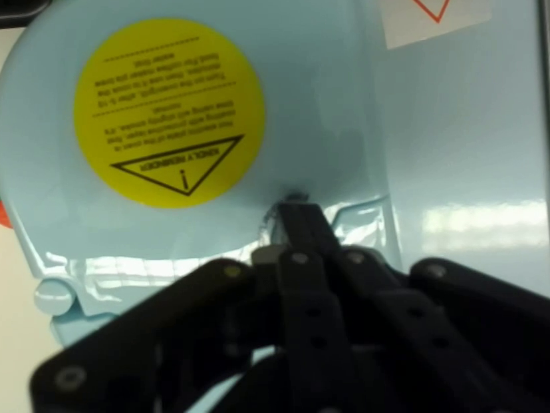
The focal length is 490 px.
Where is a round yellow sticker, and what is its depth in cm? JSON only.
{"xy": [171, 113], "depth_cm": 16.5}
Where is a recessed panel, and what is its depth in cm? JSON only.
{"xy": [364, 222], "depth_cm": 17.9}
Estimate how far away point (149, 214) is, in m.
0.176
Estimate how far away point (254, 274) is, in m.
0.123
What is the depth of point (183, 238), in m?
0.179
